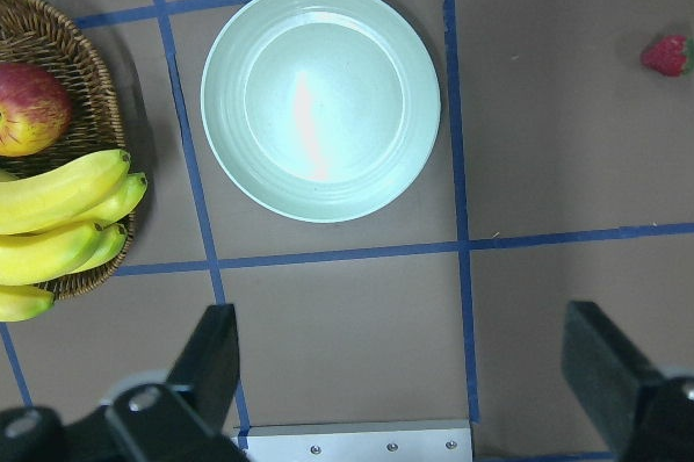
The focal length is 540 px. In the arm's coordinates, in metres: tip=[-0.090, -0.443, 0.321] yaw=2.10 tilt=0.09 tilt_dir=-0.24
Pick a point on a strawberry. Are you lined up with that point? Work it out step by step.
Strawberry: at (670, 56)
Where the gripper would land: (406, 127)
Gap right in the image ≈ 0.198 m
Gap up in the image ≈ 0.057 m
Image right, in the arm's axes = (cos(yaw), sin(yaw)) = (cos(2.10), sin(2.10)) = (-0.505, 0.863)
Image up, in the arm's axes = (-sin(yaw), cos(yaw)) = (-0.863, -0.505)
Move = gap right * image right + gap up * image up = 0.198 * (-0.505, 0.863) + 0.057 * (-0.863, -0.505) = (-0.149, 0.142) m
Goal = tip + move = (-0.090, -0.443) + (-0.149, 0.142) = (-0.239, -0.301) m
Distance to move = sqrt((-0.149)^2 + 0.142^2) = 0.206 m
Lined up (within 0.02 m)? 0.206 >= 0.02, so no
